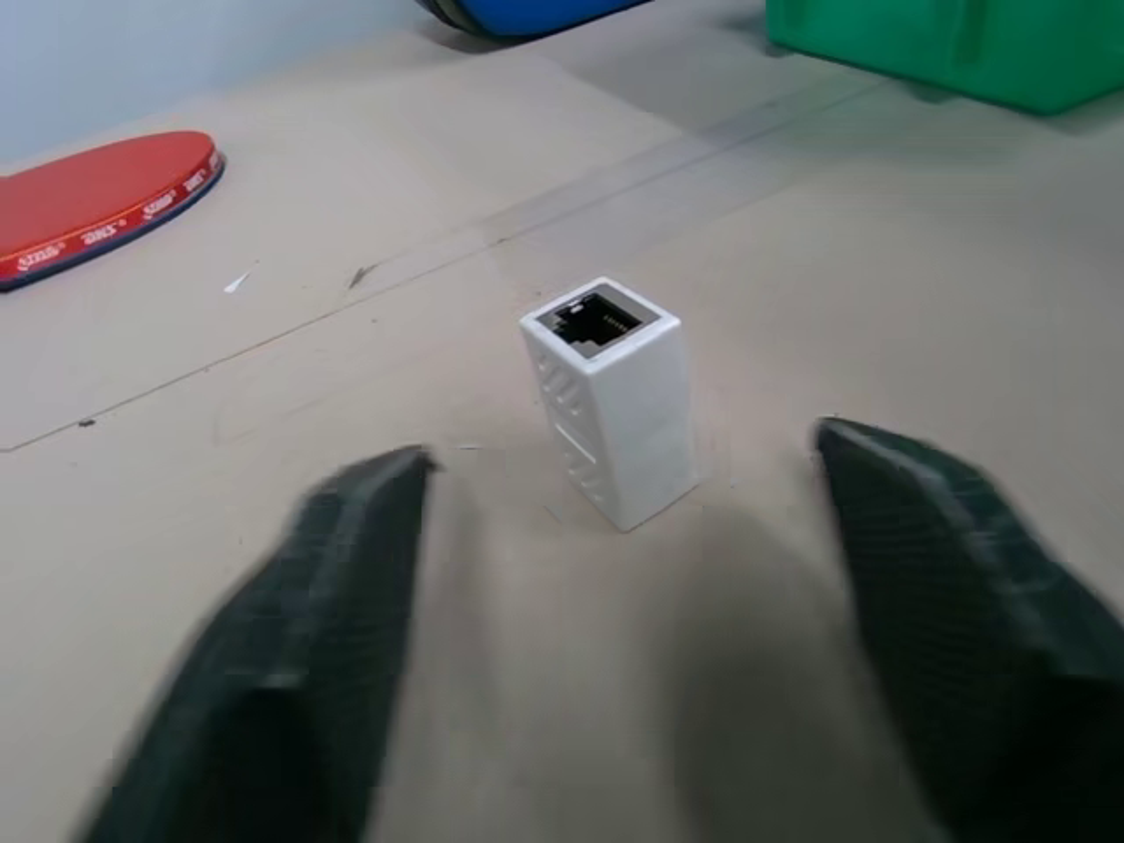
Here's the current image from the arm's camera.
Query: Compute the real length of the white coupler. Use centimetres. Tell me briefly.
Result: The estimate for the length of the white coupler is 3.6 cm.
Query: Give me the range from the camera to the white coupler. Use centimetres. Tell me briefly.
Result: From where the picture was taken, the white coupler is about 9.4 cm away.
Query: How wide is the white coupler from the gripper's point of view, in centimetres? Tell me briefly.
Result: To fit around the white coupler, the fingers should spread 2.3 cm.
